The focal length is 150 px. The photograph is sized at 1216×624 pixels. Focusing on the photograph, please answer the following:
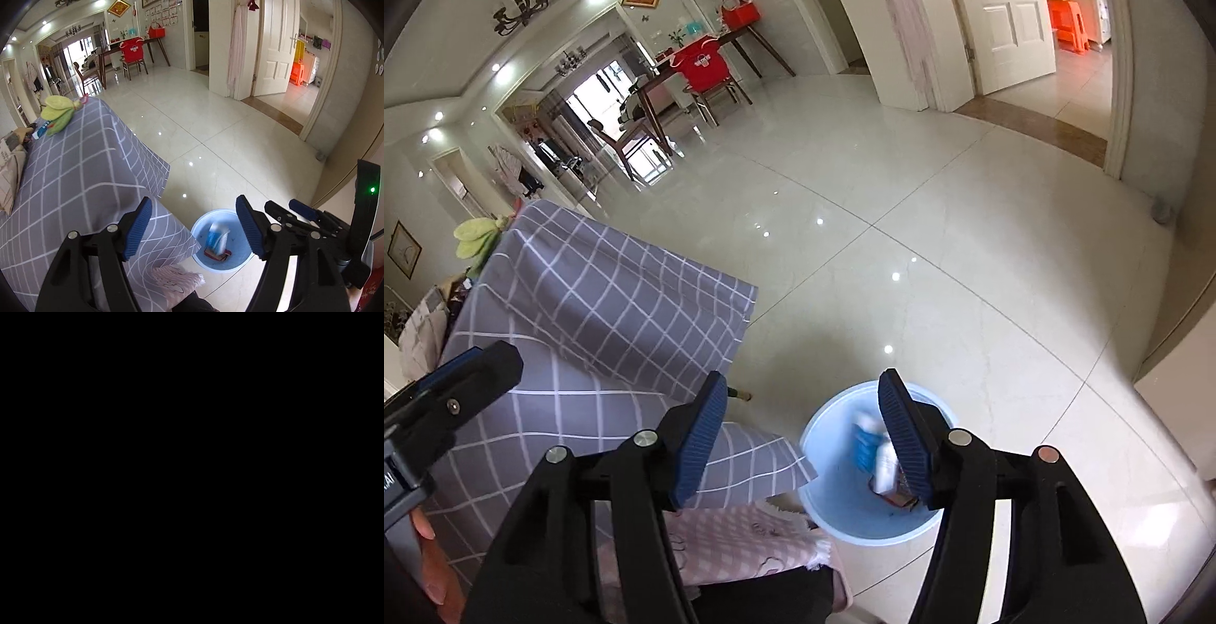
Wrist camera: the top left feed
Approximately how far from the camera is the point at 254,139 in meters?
1.071

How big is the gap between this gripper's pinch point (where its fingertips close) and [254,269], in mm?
704

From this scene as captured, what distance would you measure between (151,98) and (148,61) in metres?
2.210

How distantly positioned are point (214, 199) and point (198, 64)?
2.525 m

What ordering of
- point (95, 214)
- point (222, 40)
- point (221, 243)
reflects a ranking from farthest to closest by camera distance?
point (222, 40), point (221, 243), point (95, 214)

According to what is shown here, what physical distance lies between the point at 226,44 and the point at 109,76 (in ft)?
9.452

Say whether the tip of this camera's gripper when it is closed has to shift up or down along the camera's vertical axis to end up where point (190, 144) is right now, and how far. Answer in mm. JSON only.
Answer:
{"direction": "up", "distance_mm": 144}

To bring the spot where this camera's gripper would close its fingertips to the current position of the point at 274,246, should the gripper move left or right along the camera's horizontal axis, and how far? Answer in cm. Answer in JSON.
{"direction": "right", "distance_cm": 4.1}

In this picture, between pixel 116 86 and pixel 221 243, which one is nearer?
pixel 221 243

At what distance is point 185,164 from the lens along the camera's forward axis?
93.9cm

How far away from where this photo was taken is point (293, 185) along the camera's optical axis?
0.804 m

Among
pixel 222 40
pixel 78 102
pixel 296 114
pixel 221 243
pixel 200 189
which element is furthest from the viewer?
pixel 296 114

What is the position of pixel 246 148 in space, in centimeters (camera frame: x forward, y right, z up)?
(101.4, 37.7, 8.8)

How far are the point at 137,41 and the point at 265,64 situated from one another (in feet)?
6.471

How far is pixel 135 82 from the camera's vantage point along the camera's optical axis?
6.656 feet

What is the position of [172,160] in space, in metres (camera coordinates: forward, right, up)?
(0.962, -0.140, -0.003)

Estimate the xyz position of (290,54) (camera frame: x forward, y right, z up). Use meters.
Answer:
(1.263, 1.303, 1.409)

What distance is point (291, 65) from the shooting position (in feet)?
4.645

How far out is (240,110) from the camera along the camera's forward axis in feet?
4.418

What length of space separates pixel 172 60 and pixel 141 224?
3.108m

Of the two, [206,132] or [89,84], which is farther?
[89,84]

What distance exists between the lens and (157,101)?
59.43 inches

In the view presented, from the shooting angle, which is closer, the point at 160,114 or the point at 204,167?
the point at 204,167

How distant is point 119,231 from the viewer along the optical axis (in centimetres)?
6.8

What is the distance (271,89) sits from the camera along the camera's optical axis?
160.5 cm

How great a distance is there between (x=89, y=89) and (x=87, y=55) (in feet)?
5.441

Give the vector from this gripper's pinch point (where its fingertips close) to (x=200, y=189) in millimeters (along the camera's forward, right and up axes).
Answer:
(693, 42, -130)
